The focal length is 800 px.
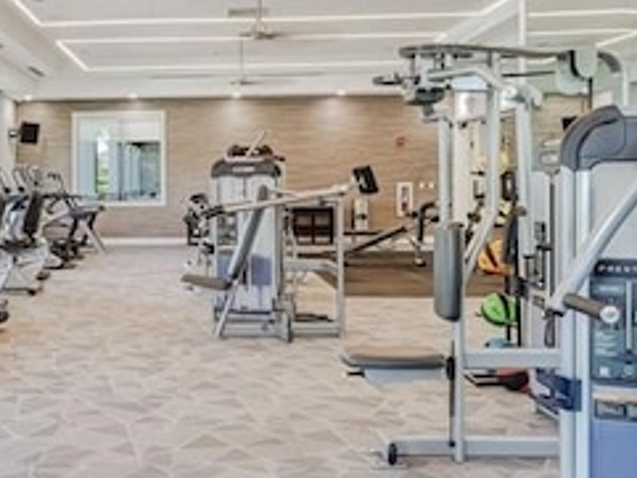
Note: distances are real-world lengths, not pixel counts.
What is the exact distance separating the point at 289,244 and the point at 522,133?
3571 millimetres

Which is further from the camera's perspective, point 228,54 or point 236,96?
point 236,96

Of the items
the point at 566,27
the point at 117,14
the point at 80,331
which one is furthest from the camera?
the point at 117,14

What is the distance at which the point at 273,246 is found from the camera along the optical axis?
7.05 m

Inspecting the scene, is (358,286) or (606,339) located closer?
(606,339)

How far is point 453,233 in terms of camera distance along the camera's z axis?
374 cm

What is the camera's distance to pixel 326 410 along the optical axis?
15.6 ft

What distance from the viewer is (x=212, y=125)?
54.7 feet

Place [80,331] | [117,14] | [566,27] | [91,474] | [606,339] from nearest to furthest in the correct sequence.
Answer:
[606,339] < [91,474] < [566,27] < [80,331] < [117,14]

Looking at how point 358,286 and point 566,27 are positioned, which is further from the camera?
point 358,286

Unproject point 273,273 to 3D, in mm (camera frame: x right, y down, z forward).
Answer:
(-435, 296, 7098)

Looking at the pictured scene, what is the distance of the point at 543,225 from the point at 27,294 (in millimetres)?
6100

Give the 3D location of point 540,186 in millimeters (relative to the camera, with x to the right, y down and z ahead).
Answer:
(1252, -323, 5041)

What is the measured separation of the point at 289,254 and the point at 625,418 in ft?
18.1

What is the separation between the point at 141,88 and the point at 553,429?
42.5 feet

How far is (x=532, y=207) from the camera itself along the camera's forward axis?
5.10 metres

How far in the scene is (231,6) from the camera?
9970 mm

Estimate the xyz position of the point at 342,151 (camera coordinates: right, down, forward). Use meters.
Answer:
(0.39, -1.85, 17.08)

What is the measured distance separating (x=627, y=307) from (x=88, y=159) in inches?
598

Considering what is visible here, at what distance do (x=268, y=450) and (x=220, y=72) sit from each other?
1214 centimetres

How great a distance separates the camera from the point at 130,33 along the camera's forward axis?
11258mm

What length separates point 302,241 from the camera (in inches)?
531

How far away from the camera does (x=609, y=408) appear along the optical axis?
267cm
